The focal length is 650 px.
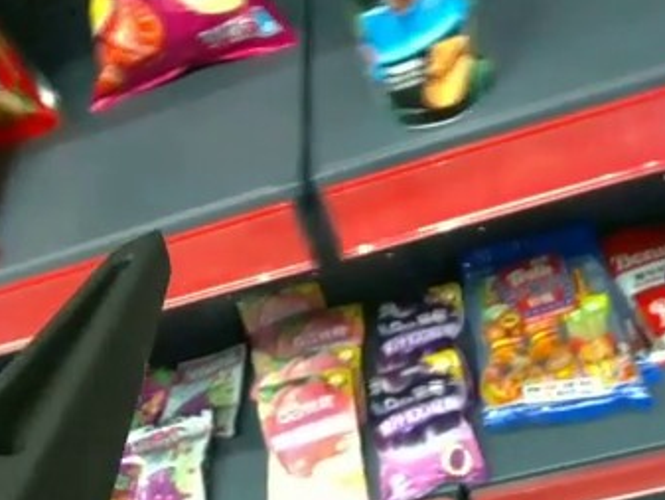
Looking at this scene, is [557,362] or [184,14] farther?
[557,362]

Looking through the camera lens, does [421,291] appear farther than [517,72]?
Yes

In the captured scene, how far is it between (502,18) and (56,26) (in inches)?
16.37

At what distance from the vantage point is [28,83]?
552mm

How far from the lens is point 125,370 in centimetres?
10.5

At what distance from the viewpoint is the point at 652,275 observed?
67.6cm

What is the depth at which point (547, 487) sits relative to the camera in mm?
601

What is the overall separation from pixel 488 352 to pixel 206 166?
1.308 feet

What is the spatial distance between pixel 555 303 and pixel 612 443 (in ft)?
0.524

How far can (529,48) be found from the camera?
1.205 feet

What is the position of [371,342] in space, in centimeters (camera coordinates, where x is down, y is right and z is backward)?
(11.2, 4.9, -76.8)

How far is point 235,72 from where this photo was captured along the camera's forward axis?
1.596 ft

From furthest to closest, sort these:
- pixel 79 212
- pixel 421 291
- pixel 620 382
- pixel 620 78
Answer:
pixel 421 291 > pixel 620 382 > pixel 79 212 > pixel 620 78

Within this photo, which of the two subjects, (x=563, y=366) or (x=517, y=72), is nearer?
(x=517, y=72)

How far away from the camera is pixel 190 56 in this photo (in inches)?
19.54

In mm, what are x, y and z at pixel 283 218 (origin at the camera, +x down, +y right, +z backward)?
(-17, -26, -360)

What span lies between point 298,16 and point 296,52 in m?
0.055

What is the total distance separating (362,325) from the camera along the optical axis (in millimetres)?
785

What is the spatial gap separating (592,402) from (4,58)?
1.979 ft

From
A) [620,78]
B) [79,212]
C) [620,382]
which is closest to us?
[620,78]

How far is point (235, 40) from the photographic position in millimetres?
485

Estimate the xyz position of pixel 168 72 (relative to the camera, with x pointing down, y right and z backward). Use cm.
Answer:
(-13.5, -12.4, -50.9)

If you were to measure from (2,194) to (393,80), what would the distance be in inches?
12.60
